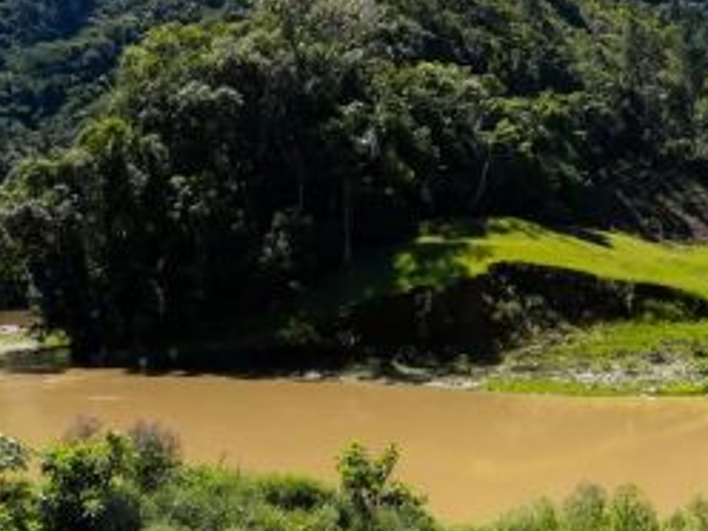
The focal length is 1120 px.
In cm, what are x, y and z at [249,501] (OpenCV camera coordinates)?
(-163, 379, 1828)

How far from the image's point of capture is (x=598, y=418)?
33820 mm

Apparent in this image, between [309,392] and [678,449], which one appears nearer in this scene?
[678,449]

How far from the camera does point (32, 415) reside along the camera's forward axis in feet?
119

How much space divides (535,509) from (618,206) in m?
54.2

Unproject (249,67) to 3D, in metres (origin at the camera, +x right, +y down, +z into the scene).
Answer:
(-4.42, -8.69, 50.21)

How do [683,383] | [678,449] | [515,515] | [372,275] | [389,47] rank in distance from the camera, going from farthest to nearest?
[389,47], [372,275], [683,383], [678,449], [515,515]

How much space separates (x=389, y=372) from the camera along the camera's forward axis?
1700 inches

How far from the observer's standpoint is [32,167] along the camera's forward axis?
161ft

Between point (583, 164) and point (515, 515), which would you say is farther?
point (583, 164)

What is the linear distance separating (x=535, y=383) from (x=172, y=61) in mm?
22179

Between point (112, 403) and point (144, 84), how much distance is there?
17516 millimetres

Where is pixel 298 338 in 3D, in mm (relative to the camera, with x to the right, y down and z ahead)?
(-2099, 2906, 45121)

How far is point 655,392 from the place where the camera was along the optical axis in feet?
124

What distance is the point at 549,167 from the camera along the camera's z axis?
201 ft

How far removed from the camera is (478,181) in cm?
5784

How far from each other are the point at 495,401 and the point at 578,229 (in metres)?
23.8

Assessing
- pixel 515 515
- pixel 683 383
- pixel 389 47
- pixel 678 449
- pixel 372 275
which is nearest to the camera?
pixel 515 515

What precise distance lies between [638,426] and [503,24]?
50.3 metres

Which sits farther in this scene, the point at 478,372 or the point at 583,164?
the point at 583,164

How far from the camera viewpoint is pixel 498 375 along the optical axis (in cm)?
4227

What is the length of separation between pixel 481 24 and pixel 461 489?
5532 centimetres

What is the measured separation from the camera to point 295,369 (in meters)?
44.4
